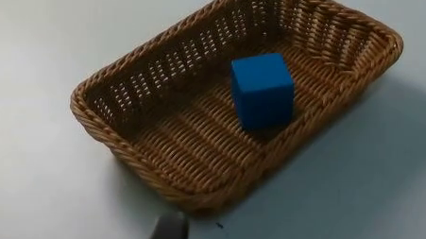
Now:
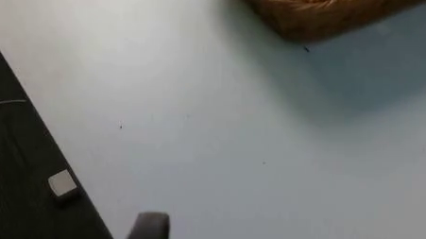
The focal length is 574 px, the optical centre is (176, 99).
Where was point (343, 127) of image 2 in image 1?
out of view
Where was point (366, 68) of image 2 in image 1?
[287, 234]
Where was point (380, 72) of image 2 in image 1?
[301, 235]
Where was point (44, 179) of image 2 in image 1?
out of view
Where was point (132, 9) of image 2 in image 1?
[22, 226]
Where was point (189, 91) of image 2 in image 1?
out of view
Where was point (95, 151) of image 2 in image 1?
out of view
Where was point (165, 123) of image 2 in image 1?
out of view
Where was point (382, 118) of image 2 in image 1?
out of view
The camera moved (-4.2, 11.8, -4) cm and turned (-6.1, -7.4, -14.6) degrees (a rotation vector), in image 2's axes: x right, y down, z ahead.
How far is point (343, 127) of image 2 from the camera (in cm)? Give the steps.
In image 1: out of view, so can't triangulate
Depth ≈ 47.8 cm
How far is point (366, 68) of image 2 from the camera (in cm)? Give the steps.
In image 1: (287, 234)
Lens distortion: small
Corrected for the turn = (287, 234) rotated by (6.1, 7.4, 14.6) degrees = (331, 208)
Parallax in y = 208 - 68 = 140 px
Pixels from centre = 208 - 99 = 109 px
Depth = (focal length * move down - pixels from centre * move ahead) / parallax = (574 * 11.8 - 109 * (-4)) / 140 = (6773.2 - (-436)) / 140 = 7209.2 / 140 = 51.5 cm
